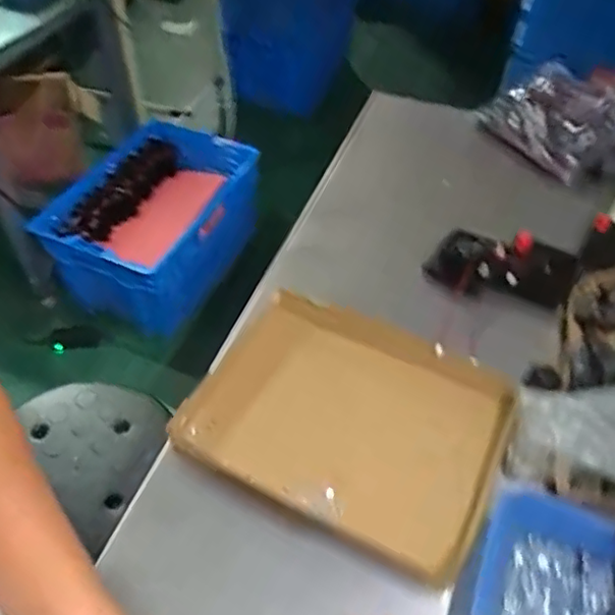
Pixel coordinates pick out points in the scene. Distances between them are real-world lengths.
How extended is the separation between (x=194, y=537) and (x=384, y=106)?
0.815 meters

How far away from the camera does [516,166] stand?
3.310 ft

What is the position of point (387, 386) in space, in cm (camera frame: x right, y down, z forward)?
(9.2, 9.1, 70.3)

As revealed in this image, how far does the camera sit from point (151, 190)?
1.798m

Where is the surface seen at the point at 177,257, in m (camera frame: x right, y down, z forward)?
(-0.357, -0.139, 1.682)

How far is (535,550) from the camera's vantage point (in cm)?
56.7

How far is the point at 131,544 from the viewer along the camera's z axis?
1.716 feet

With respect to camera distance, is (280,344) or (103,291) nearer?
(280,344)

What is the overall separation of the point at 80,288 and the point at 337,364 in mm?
1239

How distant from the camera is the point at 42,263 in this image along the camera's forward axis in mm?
1735

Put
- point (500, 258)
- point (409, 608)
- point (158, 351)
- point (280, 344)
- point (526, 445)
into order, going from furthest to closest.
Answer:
point (158, 351) → point (500, 258) → point (280, 344) → point (526, 445) → point (409, 608)

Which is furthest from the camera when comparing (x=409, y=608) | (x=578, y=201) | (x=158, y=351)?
(x=158, y=351)

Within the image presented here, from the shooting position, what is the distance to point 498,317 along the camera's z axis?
2.588 ft

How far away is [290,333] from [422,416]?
18.0cm

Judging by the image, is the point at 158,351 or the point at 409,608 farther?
the point at 158,351

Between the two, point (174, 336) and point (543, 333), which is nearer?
point (543, 333)

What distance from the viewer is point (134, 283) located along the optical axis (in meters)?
1.571

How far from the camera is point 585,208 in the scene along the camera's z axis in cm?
92.7

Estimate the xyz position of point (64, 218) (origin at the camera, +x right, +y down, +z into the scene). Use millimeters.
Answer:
(-643, -236, 1621)

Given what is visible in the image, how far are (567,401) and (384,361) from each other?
0.200 meters

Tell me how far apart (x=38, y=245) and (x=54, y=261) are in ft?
0.195

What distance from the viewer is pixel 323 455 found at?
69.7 centimetres

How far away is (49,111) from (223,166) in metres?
0.595
